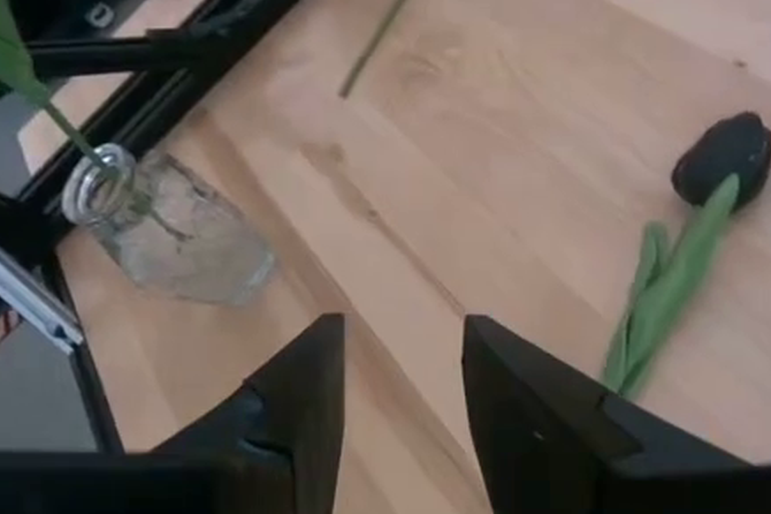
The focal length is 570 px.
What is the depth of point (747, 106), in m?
0.281
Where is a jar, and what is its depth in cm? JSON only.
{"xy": [177, 235], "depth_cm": 30.6}
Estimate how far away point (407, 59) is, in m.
0.397
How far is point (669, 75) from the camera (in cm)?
30.6
